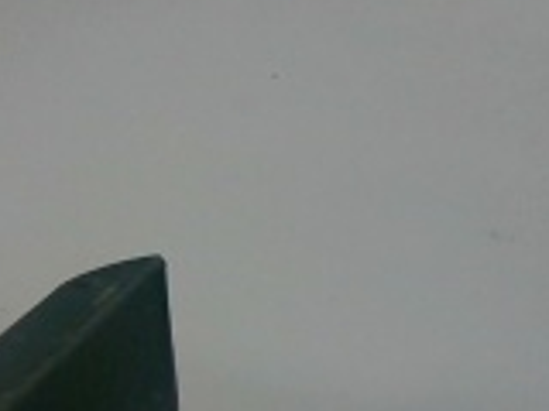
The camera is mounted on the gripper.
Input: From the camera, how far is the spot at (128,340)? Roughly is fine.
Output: Approx. 8 centimeters
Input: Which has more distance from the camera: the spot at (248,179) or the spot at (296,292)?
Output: The spot at (248,179)
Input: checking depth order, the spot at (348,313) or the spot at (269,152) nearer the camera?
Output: The spot at (348,313)
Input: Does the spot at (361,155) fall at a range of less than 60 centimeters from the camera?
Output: Yes
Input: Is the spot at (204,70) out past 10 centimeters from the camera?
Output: Yes
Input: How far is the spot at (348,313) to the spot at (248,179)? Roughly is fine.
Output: Approx. 7 centimeters
